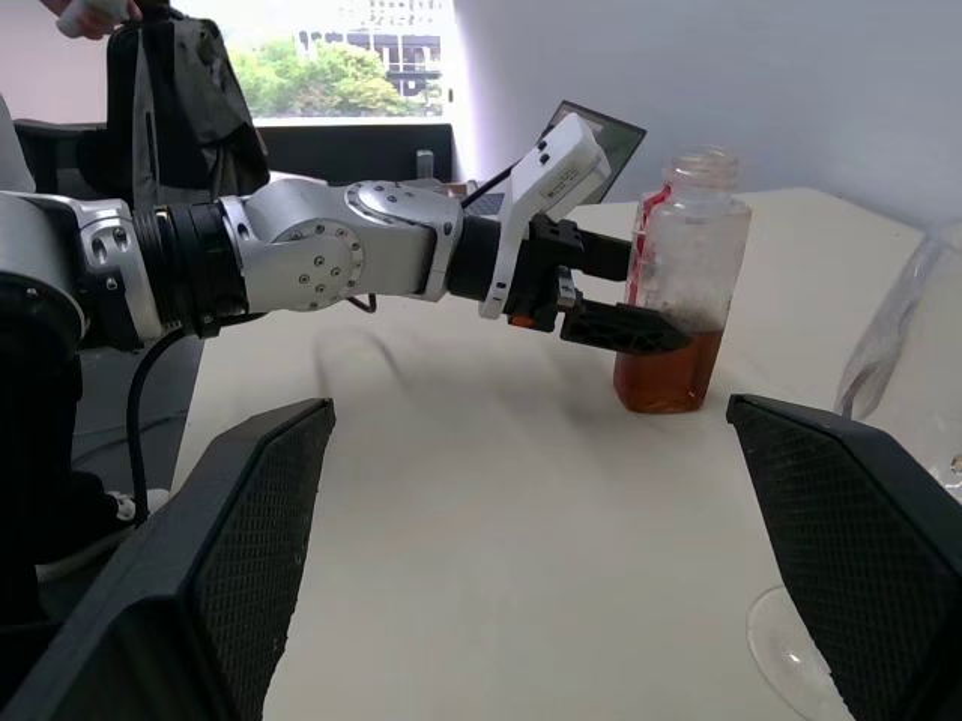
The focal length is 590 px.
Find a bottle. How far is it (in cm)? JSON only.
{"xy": [693, 226], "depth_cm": 30.9}
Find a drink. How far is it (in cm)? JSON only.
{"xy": [666, 382], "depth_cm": 35.5}
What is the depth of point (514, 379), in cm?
39.8
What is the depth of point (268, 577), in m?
0.072
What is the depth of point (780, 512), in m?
0.087
